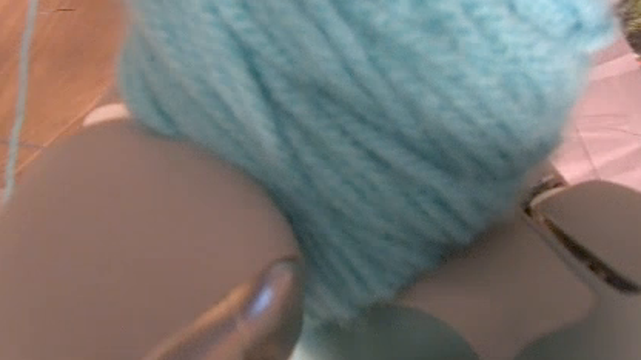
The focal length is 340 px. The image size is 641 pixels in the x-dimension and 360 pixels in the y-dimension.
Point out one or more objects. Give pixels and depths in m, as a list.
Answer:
- skein (353, 65): 0.060 m

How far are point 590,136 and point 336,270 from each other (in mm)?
531

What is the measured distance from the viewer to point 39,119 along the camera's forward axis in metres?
0.658

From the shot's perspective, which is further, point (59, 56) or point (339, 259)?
point (59, 56)

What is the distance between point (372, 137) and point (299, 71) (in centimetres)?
1.7

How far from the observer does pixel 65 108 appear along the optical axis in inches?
25.14

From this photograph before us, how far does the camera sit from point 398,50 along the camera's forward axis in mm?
59

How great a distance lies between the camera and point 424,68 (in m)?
0.059

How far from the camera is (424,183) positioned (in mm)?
64

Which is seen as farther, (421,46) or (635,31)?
(635,31)

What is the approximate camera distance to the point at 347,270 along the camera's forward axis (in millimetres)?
70

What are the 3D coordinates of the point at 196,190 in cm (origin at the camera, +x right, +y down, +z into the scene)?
(-2.1, 0.1, 6.5)

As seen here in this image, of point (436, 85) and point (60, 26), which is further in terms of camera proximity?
point (60, 26)

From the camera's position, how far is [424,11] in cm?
5.7

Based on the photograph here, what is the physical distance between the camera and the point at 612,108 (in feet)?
1.386

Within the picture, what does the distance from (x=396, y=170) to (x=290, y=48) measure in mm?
28

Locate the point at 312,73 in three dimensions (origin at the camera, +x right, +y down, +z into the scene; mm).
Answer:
(-1, -18, 62)

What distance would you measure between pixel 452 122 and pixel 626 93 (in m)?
0.546
